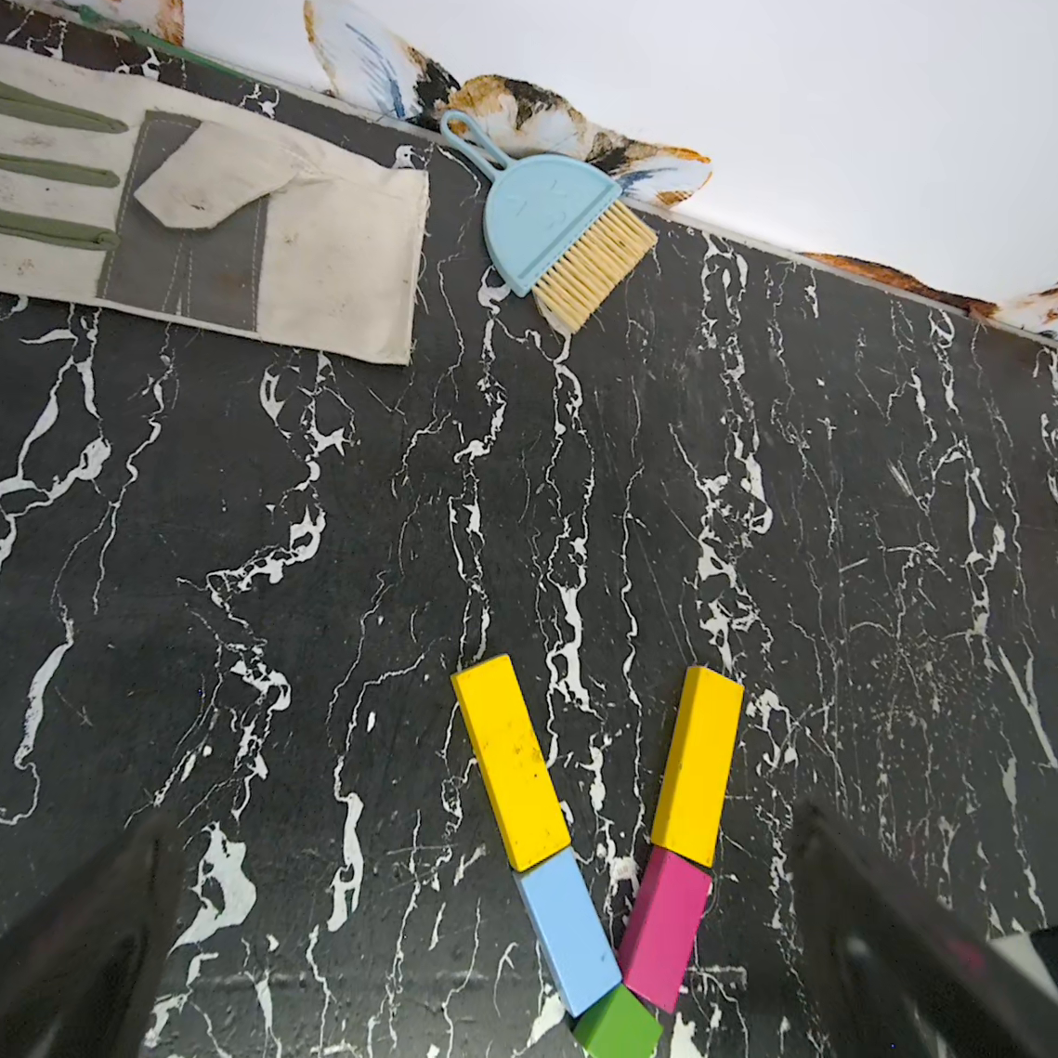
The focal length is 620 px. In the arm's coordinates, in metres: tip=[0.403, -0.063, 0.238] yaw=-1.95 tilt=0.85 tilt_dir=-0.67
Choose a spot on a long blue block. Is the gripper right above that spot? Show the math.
Long blue block: pixel (569, 932)
Going straight down, the gripper lands at: (344, 759)
Error right in the image ≈ 0.105 m
Error up in the image ≈ -0.070 m
Image right, in the arm's axes = (cos(yaw), sin(yaw)) = (cos(-1.95), sin(-1.95)) = (-0.370, -0.929)
Image up, in the arm's axes = (-sin(yaw), cos(yaw)) = (0.929, -0.370)
Move = error right × image right + error up × image up = 0.105 × (-0.370, -0.929) + (-0.070) × (0.929, -0.370) = (-0.104, -0.072) m
New position = tip + move = (0.403, -0.063) + (-0.104, -0.072) = (0.299, -0.135) m
Length of the move = √((-0.104)² + (-0.072)²) = 0.126 m
Lined up (within 0.02 m)? 0.126 ≥ 0.02, so no
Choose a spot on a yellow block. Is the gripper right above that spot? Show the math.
Yellow block: pixel (520, 789)
Going straight down, the gripper lands at: (344, 759)
Error right in the image ≈ 0.083 m
Error up in the image ≈ -0.013 m
Image right, in the arm's axes = (cos(yaw), sin(yaw)) = (cos(-1.95), sin(-1.95)) = (-0.370, -0.929)
Image up, in the arm's axes = (-sin(yaw), cos(yaw)) = (0.929, -0.370)
Move = error right × image right + error up × image up = 0.083 × (-0.370, -0.929) + (-0.013) × (0.929, -0.370) = (-0.043, -0.072) m
New position = tip + move = (0.403, -0.063) + (-0.043, -0.072) = (0.360, -0.135) m
Length of the move = √((-0.043)² + (-0.072)²) = 0.084 m
Lined up (within 0.02 m)? 0.084 ≥ 0.02, so no
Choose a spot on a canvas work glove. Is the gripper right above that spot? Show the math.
Canvas work glove: pixel (124, 192)
Going straight down, the gripper lands at: (344, 759)
Error right in the image ≈ -0.136 m
Error up in the image ≈ 0.265 m
Image right, in the arm's axes = (cos(yaw), sin(yaw)) = (cos(-1.95), sin(-1.95)) = (-0.370, -0.929)
Image up, in the arm's axes = (-sin(yaw), cos(yaw)) = (0.929, -0.370)
Move = error right × image right + error up × image up = -0.136 × (-0.370, -0.929) + 0.265 × (0.929, -0.370) = (0.297, 0.028) m
New position = tip + move = (0.403, -0.063) + (0.297, 0.028) = (0.700, -0.035) m
Length of the move = √(0.297² + 0.028²) = 0.298 m
Lined up (within 0.02 m)? 0.298 ≥ 0.02, so no
